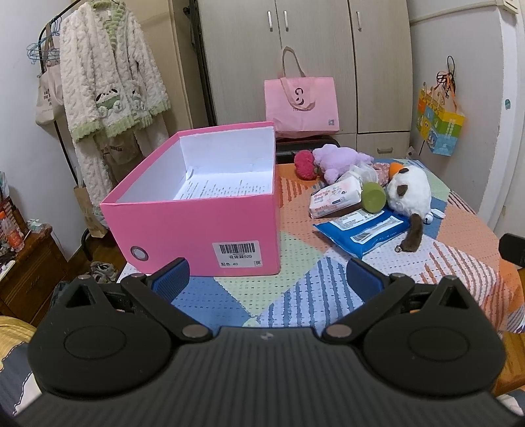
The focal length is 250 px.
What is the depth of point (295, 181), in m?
0.481
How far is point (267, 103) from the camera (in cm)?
101.7
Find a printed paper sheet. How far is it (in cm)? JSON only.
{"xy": [223, 189], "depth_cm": 47.3}
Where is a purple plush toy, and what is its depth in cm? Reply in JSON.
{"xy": [340, 158], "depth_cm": 42.1}
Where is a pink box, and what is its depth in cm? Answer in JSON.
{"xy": [203, 210], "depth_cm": 23.3}
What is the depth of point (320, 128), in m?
1.012
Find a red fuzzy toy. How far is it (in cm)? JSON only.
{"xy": [304, 160], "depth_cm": 47.0}
